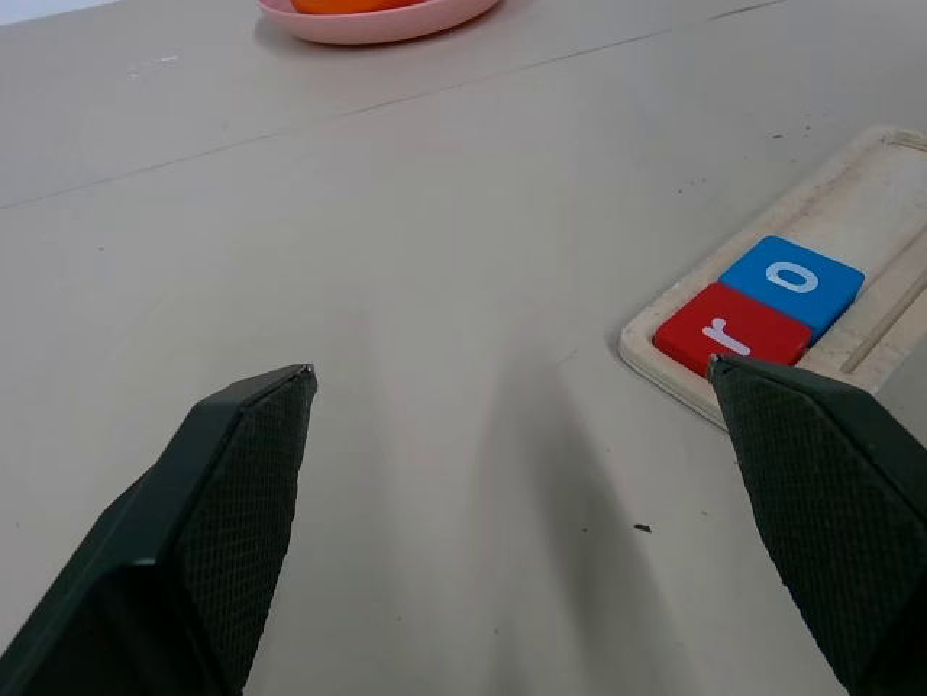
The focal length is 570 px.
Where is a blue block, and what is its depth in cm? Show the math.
Position in the image: (793, 279)
Endpoints: (750, 251), (843, 310)
Apparent size = √((843 − 750)² + (310 − 251)²) = 110 px
True size ≈ 3.3 cm
Depth = focal length × true size / apparent size = 570 × 3.3 / 110 = 17.1 cm
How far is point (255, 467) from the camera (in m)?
0.073
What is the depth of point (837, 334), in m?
0.165
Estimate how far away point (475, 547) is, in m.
0.134
